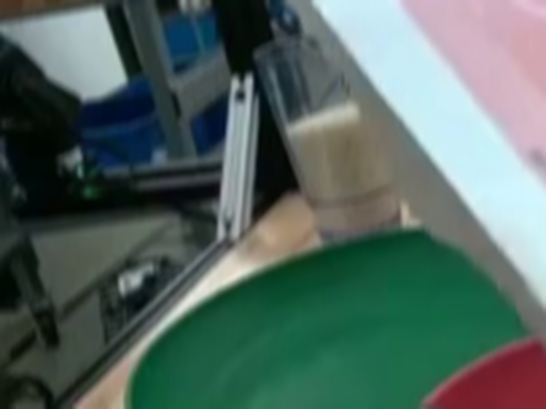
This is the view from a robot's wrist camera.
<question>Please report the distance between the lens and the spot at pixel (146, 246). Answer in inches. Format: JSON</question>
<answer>{"value_in": 31.2}</answer>
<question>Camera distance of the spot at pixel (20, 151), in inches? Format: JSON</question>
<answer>{"value_in": 36.9}</answer>
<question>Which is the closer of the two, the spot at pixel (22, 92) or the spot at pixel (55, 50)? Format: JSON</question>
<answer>{"value": "spot at pixel (22, 92)"}</answer>
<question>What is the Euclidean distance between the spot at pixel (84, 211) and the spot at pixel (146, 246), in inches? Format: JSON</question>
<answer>{"value_in": 6.9}</answer>
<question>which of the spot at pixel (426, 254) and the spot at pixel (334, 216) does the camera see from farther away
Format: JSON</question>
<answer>{"value": "spot at pixel (334, 216)"}</answer>
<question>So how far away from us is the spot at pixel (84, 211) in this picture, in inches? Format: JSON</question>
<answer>{"value_in": 37.3}</answer>
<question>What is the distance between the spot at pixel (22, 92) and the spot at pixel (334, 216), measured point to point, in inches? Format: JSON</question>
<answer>{"value_in": 15.5}</answer>
